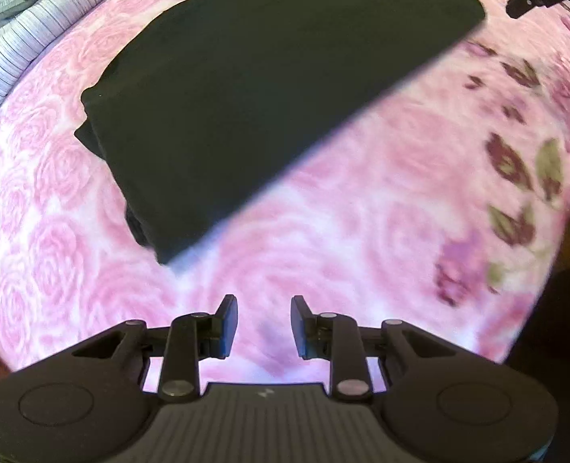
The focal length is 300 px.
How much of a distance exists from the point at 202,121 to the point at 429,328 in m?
0.262

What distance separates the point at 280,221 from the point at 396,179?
9.7cm

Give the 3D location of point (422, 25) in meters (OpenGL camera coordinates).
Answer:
(0.173, 0.251, -0.271)

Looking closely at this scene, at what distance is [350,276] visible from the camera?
20.7 centimetres

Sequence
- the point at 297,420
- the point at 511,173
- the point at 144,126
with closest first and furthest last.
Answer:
the point at 297,420
the point at 511,173
the point at 144,126

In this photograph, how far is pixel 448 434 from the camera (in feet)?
0.141

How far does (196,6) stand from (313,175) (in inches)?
13.48

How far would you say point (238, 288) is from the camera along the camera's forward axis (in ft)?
0.706

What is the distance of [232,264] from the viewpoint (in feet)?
0.724

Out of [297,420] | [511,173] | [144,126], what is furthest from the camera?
[144,126]

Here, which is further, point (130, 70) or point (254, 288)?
point (130, 70)

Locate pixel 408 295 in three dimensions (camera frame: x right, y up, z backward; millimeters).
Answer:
(89, -45, -197)

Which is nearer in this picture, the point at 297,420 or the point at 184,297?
the point at 297,420

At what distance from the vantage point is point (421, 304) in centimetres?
19.4

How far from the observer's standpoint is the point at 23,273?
24.9cm

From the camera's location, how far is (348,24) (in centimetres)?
28.0

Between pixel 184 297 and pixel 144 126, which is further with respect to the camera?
pixel 144 126

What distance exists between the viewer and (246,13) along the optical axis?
30.9 centimetres

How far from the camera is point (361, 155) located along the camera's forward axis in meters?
0.231

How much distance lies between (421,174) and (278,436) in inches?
8.74

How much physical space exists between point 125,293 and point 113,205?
3.47 inches

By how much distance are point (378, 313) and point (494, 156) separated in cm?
17.7

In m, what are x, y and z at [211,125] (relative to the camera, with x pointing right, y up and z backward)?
(-0.067, 0.099, -0.259)
